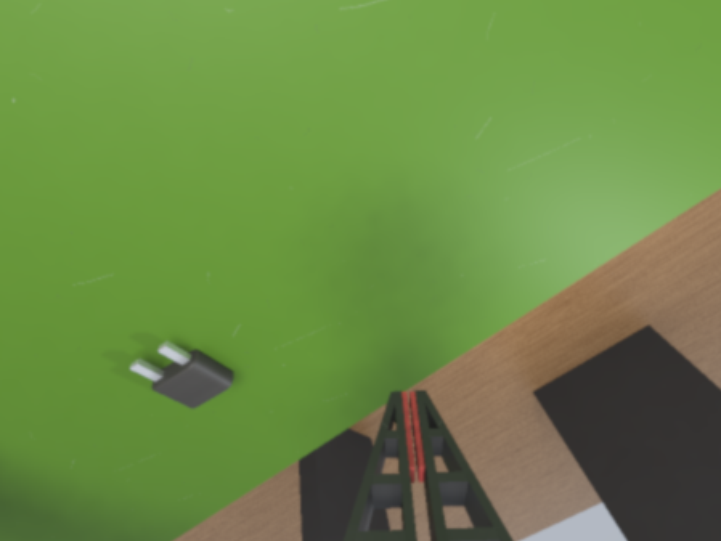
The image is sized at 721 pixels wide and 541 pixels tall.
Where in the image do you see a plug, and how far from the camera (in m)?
(187, 376), 0.223 m

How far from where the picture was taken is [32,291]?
0.617 feet

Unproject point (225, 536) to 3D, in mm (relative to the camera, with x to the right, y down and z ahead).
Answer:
(-779, 1560, 2167)

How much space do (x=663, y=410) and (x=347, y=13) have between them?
192.3 centimetres

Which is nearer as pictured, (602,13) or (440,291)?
(602,13)

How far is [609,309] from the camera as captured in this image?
148.8cm

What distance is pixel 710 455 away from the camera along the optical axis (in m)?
1.271

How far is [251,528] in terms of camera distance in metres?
2.168

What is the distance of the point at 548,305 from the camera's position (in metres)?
1.399

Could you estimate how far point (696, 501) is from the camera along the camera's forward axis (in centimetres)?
123.7

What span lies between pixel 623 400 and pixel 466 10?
6.258ft

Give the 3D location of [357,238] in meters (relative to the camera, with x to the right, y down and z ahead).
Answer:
(-0.001, -0.019, 0.202)

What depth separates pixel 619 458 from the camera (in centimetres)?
143.8

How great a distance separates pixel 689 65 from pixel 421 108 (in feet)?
0.467

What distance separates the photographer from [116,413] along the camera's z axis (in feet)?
0.839

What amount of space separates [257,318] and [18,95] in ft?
0.472
